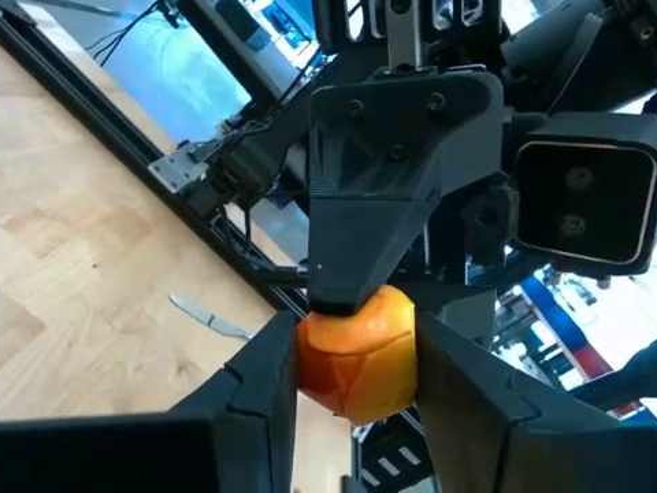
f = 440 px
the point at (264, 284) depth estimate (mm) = 650
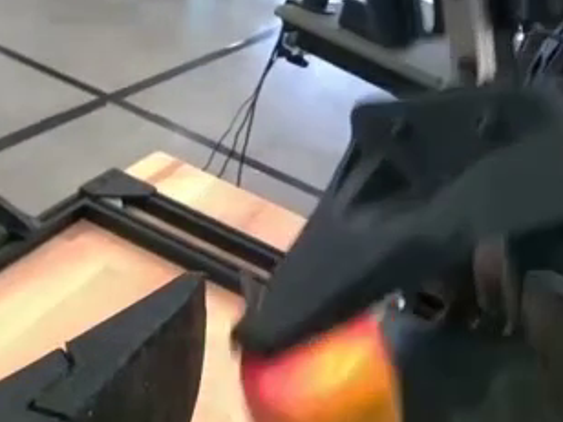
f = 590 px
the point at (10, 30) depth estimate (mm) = 3190
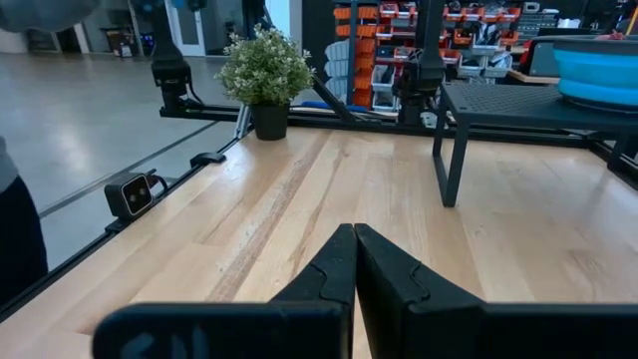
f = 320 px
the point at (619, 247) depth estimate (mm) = 374
